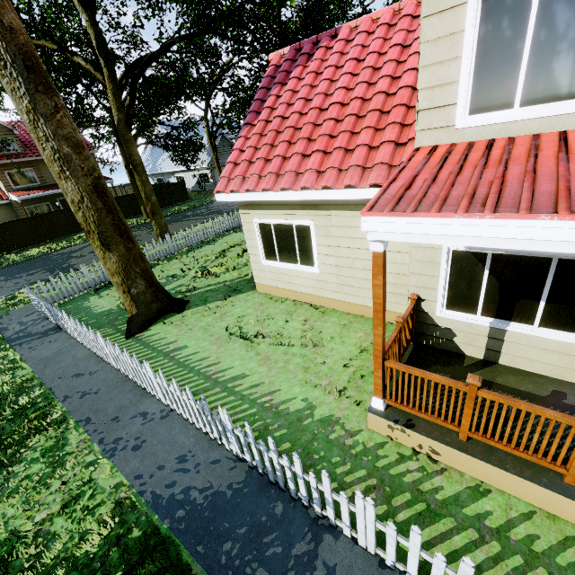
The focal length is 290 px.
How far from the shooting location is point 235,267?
11.6m

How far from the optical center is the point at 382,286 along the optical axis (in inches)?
138

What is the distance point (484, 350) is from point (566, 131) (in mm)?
3360

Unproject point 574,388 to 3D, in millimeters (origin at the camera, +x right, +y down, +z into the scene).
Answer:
(4294, 1512, 4301)

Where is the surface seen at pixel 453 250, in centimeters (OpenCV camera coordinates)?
(266, -60, 462)

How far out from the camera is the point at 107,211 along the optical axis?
25.1ft

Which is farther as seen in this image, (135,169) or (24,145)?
(24,145)

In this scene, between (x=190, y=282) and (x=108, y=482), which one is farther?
(x=190, y=282)

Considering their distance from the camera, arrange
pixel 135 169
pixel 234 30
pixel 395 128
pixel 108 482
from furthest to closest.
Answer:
pixel 234 30 → pixel 135 169 → pixel 395 128 → pixel 108 482

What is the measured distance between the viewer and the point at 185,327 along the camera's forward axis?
27.0 ft

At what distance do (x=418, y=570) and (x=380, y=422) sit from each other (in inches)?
64.0

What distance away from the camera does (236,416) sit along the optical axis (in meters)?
5.32

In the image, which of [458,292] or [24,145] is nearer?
[458,292]

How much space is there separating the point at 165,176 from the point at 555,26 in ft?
145

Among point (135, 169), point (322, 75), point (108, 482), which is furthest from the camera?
point (135, 169)

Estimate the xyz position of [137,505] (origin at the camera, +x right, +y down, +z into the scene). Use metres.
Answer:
(-2.20, 3.19, 4.21)

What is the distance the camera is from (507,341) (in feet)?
15.5

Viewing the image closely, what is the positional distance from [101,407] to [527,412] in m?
7.60

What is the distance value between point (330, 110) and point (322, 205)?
209 centimetres

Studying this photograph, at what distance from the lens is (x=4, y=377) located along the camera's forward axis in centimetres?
755

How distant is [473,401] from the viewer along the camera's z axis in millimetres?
3510

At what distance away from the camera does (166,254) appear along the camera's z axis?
48.3ft

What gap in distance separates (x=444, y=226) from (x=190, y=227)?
2024cm
